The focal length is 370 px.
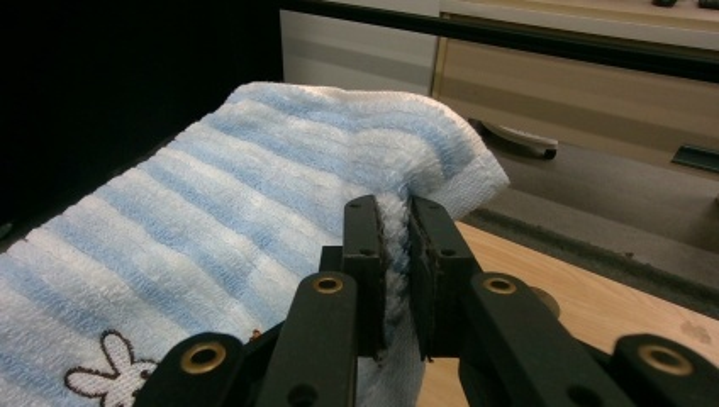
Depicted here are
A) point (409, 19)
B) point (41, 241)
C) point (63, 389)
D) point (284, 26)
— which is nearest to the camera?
point (63, 389)

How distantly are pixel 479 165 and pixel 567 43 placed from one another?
0.954 m

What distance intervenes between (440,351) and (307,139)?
0.363ft

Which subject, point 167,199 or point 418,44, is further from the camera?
point 418,44

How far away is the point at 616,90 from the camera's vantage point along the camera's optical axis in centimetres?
111.9

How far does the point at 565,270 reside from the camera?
436 millimetres

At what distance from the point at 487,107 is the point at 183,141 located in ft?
4.415

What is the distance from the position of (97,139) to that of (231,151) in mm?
1454

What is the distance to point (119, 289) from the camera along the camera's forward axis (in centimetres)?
10.0

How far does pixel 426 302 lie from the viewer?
0.081 m

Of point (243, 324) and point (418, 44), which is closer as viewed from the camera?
point (243, 324)

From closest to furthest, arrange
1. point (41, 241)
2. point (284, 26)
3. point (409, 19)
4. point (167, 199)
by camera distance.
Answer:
point (41, 241), point (167, 199), point (409, 19), point (284, 26)

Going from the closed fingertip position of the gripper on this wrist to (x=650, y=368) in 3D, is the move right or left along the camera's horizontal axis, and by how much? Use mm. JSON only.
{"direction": "right", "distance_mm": 32}

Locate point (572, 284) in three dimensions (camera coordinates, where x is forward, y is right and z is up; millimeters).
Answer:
(419, 244, -93)

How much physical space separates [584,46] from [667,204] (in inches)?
41.96

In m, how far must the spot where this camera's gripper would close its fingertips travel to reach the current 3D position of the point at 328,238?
0.020

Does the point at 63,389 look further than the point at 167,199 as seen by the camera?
No

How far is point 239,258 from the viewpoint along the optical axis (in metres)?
0.117

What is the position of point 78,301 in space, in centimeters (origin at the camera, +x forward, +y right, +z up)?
(9.6, -7.4, -2.6)

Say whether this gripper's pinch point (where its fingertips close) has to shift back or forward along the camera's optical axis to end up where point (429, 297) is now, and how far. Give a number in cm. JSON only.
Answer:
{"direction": "back", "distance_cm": 3.4}

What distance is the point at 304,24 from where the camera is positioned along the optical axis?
1507 millimetres

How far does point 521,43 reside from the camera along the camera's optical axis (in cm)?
91.8

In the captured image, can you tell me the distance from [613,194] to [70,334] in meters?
1.877

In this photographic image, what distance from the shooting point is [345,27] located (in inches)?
56.09

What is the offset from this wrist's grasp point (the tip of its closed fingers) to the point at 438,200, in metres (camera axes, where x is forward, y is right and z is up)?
(0.010, 0.018, 0.007)

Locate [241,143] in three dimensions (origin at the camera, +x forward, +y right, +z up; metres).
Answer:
(0.168, -0.053, 0.027)

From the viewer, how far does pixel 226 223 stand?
13.1 centimetres
